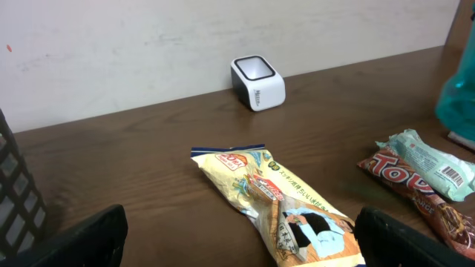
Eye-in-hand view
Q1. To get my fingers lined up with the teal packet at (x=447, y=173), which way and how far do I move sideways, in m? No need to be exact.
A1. 0.26 m right.

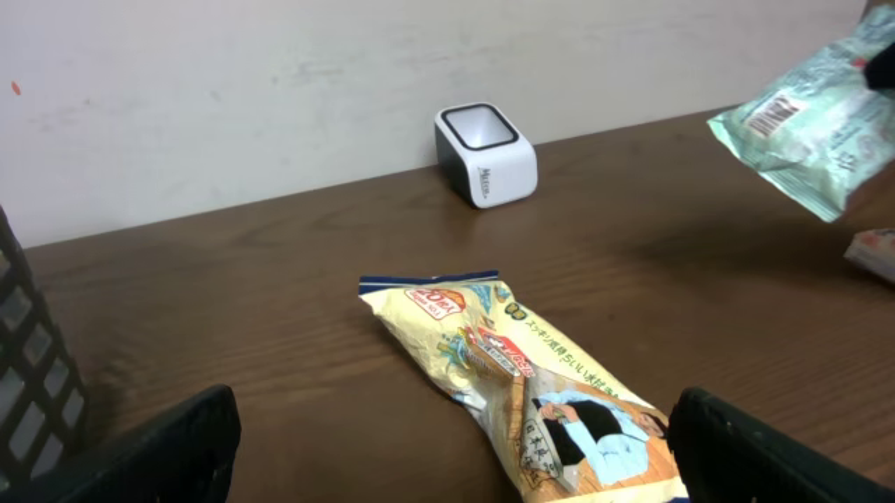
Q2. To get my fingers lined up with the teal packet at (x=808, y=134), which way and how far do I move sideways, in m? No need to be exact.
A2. 0.19 m right.

